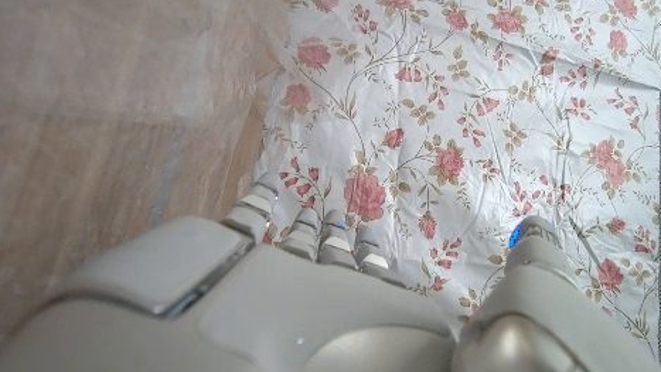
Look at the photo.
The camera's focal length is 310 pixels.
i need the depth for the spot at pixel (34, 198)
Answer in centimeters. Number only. 18.1
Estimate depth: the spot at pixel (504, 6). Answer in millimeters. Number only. 643
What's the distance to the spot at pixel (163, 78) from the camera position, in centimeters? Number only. 26.5
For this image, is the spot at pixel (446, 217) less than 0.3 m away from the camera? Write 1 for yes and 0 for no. 0
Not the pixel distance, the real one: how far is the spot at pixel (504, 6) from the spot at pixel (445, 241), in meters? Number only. 0.495
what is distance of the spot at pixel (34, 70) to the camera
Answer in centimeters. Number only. 16.9
